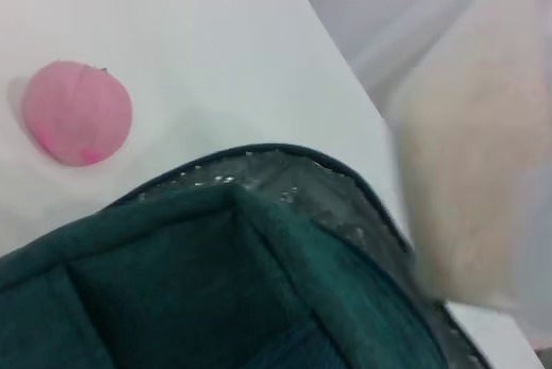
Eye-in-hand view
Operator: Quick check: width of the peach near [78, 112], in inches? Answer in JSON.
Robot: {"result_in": 2.7}
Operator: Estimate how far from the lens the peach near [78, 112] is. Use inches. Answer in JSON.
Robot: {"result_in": 15.5}
